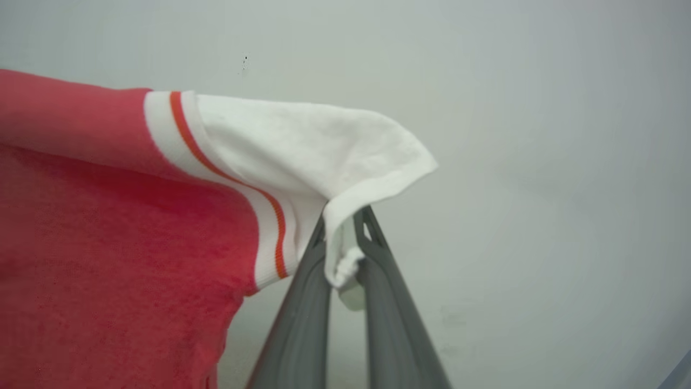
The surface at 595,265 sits 21.8 inches from the camera.
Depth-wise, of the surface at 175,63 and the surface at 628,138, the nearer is the surface at 628,138.
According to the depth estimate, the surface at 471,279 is 23.3 inches from the camera.
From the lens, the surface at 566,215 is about 21.3 inches away.
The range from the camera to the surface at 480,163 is 21.3 inches.
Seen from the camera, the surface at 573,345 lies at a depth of 23.4 inches.
